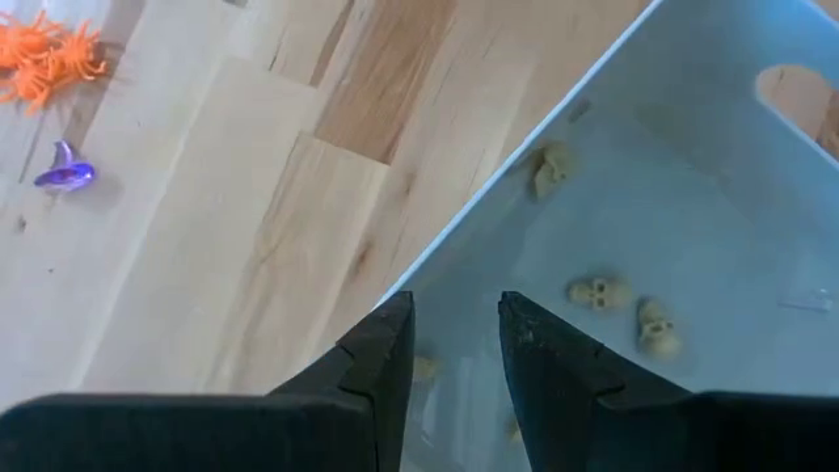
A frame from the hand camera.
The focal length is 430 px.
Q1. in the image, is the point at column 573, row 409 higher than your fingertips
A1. No.

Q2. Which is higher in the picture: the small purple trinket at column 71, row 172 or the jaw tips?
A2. In the picture, the small purple trinket at column 71, row 172 appears higher than the jaw tips.

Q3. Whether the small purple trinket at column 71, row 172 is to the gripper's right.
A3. No.

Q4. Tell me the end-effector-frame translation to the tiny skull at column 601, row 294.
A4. It's 6.8 centimeters to the right, 3.0 centimeters down and 7.0 centimeters forward.

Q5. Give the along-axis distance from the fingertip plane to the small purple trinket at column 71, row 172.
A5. 9.1 centimeters more.

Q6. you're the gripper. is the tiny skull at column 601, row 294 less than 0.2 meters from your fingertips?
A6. Yes.

